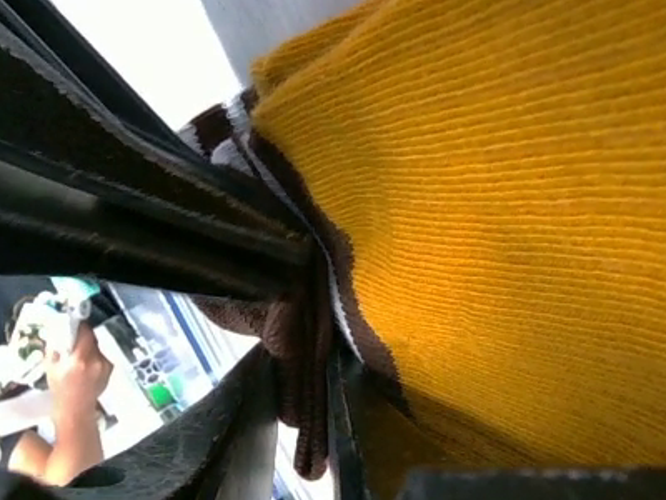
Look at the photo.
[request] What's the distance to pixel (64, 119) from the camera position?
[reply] about 3.3 in
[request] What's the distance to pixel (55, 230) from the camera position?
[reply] about 3.4 in
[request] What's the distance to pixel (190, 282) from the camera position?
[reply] about 4.1 in
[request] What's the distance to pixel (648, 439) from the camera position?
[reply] about 2.8 in
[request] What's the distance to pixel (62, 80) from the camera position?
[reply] about 3.4 in
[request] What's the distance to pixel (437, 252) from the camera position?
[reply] about 3.5 in
